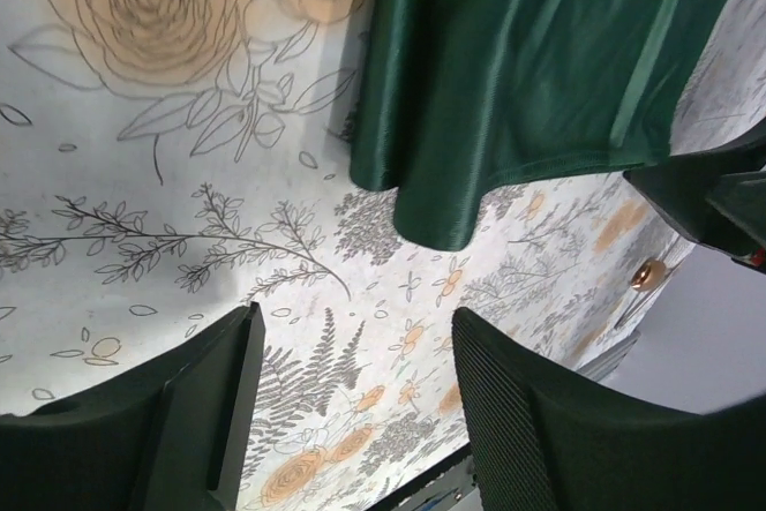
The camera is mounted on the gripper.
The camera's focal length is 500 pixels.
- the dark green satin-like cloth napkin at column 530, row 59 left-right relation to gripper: right
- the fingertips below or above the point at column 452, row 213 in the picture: below
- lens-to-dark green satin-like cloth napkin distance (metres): 0.180
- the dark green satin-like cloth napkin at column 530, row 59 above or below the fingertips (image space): above
